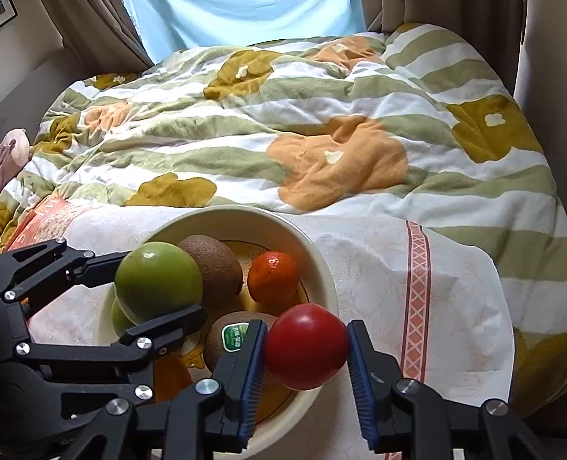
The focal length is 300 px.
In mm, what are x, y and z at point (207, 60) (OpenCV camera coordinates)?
(-279, -611, 939)

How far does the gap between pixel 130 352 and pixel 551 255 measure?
49.4 centimetres

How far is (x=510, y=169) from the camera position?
1.344 ft

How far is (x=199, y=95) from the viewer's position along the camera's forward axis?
2.782 feet

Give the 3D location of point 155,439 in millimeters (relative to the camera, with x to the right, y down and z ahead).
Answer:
(-36, 56, 62)

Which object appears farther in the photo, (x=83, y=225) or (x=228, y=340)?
(x=83, y=225)

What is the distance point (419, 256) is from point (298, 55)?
899 mm

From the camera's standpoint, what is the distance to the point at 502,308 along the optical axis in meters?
0.16

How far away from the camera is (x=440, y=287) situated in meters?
0.19

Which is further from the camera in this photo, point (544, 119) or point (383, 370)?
point (544, 119)

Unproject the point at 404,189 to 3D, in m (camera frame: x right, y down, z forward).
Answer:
(0.204, -0.071, 0.484)

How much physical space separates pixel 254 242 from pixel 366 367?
176mm

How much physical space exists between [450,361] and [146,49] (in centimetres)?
179.7

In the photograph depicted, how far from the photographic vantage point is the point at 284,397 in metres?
0.17

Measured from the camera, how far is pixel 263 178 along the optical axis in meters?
0.57

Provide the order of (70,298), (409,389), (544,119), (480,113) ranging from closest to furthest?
(409,389) < (70,298) < (480,113) < (544,119)

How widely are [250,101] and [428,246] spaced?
63.8 cm

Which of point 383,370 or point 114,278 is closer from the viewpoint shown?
point 383,370

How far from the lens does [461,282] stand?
18.8cm

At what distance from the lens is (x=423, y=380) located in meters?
0.16

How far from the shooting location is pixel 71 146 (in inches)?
36.24

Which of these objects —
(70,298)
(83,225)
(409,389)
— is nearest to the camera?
(409,389)

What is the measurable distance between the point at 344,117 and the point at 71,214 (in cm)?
55.4
